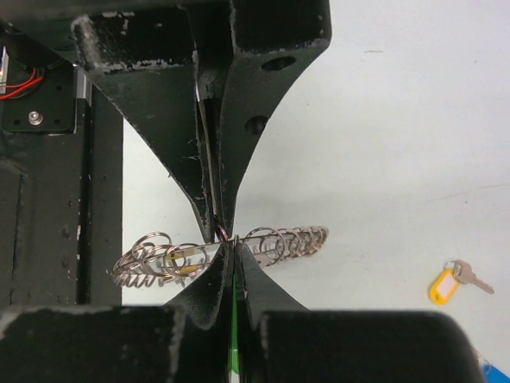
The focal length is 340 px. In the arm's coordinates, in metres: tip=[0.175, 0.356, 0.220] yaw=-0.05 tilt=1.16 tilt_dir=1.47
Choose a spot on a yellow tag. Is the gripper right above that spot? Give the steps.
Yellow tag: pixel (445, 284)
Where the gripper would land: (212, 280)
Offset right in the picture ≈ 0.257 m
Offset up in the picture ≈ -0.005 m
Picture right, in the arm's axes = (cos(yaw), sin(yaw)) = (cos(-0.05), sin(-0.05)) = (0.999, -0.050)
Picture up, in the arm's axes = (-sin(yaw), cos(yaw)) = (0.050, 0.999)
Move = offset right × picture right + offset up × picture up = 0.257 × (0.999, -0.050) + (-0.005) × (0.050, 0.999) = (0.256, -0.018) m
Target = tip + move = (0.175, 0.356) + (0.256, -0.018) = (0.431, 0.338) m
Length of the move = √(0.256² + (-0.018)²) = 0.257 m
Lined up (within 0.02 m)? 0.257 ≥ 0.02, so no
